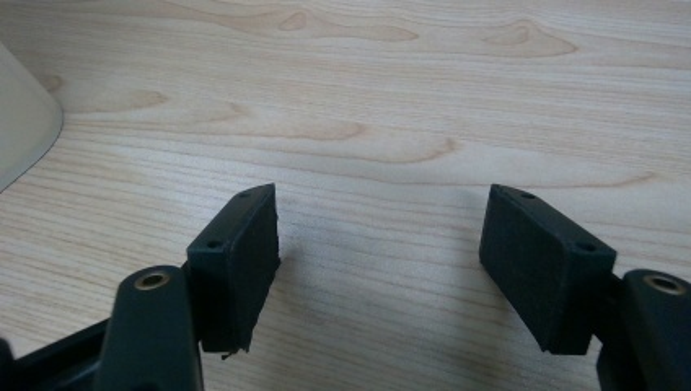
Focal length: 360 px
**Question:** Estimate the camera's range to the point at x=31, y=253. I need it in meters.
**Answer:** 0.114 m or so.

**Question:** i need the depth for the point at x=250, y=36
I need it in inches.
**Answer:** Depth: 6.4 in.

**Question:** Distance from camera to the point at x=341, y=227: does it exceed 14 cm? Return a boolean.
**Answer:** false

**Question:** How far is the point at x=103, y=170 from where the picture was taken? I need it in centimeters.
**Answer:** 13.0 cm or so.

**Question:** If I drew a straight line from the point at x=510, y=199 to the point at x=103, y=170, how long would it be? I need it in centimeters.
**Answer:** My estimate is 13.6 cm.

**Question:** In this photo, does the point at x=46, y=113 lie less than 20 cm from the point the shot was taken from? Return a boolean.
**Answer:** true

